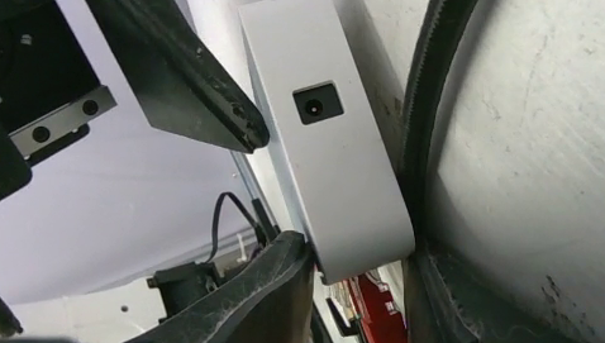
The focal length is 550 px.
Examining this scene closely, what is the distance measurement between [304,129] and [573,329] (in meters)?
0.07

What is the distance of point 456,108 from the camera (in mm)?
105

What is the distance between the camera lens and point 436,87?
103mm

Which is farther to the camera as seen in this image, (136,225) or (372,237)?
(136,225)

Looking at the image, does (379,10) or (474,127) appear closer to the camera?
(474,127)

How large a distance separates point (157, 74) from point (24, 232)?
0.74m

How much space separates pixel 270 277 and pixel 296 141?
3.5 centimetres

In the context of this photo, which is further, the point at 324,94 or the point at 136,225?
the point at 136,225

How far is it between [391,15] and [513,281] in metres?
0.06

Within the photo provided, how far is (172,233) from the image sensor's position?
36.80 inches

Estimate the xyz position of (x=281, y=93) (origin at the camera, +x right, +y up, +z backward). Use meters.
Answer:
(-0.004, 0.018, -0.128)

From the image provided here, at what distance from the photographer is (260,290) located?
0.323ft

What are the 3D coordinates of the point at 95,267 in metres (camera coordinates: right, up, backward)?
(-0.326, -0.154, -0.920)

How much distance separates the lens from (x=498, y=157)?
3.79 inches

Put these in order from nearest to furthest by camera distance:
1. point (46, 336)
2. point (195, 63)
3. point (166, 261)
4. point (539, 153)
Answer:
point (539, 153)
point (195, 63)
point (46, 336)
point (166, 261)

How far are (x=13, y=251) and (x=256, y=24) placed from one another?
0.83 m

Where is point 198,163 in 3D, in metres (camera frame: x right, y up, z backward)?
(-0.156, 0.012, -0.867)

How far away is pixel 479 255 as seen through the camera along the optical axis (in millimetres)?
119

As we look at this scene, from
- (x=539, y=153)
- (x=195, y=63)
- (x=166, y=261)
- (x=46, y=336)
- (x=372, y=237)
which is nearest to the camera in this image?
(x=539, y=153)

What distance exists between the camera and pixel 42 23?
0.21 m

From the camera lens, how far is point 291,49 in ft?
0.43

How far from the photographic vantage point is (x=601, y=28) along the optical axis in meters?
0.06
